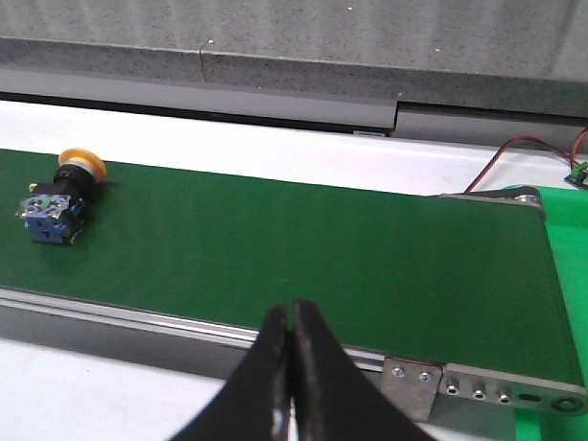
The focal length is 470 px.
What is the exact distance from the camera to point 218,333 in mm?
308

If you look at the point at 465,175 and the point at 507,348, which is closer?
the point at 507,348

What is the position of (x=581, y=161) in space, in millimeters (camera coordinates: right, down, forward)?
(310, -64, 517)

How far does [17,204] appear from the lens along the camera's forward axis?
1.297 ft

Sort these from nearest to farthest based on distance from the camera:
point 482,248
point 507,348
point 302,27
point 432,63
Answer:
1. point 507,348
2. point 482,248
3. point 432,63
4. point 302,27

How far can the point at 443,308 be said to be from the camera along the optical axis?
30.9 cm

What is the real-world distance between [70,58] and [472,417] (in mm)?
564

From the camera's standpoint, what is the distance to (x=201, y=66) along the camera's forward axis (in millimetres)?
541

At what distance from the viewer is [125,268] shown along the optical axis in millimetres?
340

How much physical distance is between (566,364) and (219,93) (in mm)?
457

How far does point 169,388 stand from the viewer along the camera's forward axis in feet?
1.141

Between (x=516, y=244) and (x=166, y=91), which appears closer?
(x=516, y=244)

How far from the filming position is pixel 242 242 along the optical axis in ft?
1.169

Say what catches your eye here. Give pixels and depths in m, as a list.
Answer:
- button (58, 196): 0.354 m

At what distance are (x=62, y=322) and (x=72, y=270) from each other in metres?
0.042

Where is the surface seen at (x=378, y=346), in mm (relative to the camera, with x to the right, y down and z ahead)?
(51, 77, 290)

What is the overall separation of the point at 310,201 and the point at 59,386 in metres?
0.233

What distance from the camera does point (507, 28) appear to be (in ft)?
1.845
